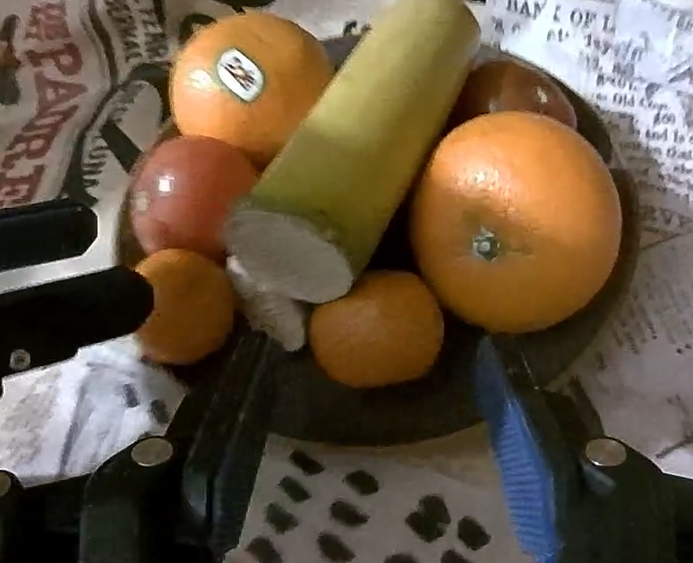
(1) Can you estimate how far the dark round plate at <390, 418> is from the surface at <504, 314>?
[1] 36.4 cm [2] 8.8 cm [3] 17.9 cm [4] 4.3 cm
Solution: 4
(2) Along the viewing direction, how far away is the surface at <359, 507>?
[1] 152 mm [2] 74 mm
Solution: 1
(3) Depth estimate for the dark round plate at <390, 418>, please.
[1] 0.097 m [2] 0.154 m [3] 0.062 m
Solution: 2
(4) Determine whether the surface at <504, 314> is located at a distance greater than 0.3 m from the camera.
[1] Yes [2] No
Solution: 2
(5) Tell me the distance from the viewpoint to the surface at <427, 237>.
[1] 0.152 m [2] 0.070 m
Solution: 1
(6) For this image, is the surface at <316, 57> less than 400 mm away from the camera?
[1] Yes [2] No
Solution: 1
